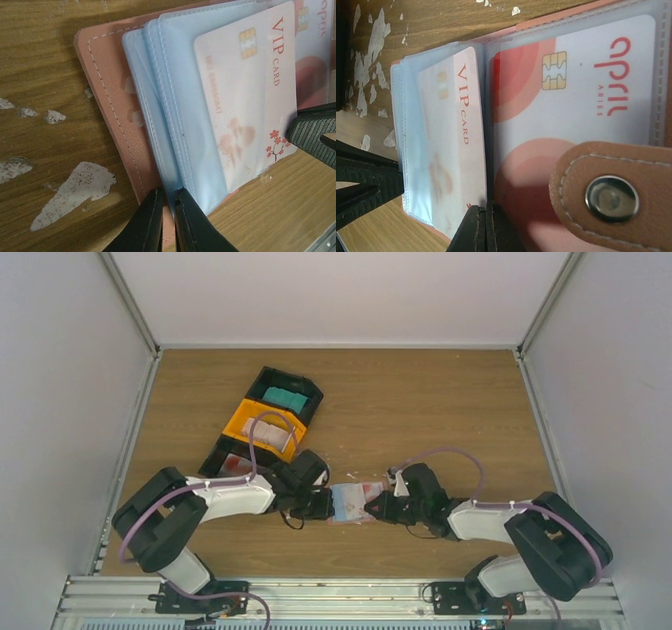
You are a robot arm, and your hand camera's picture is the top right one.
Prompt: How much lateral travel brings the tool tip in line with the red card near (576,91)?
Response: Right by 2.7 cm.

